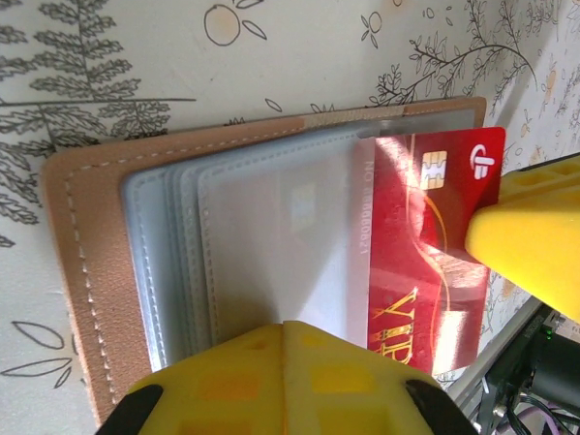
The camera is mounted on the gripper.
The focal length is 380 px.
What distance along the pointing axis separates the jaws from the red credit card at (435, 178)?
About 0.031 m

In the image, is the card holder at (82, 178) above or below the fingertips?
Above

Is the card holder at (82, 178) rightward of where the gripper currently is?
No

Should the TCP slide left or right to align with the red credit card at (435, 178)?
Right

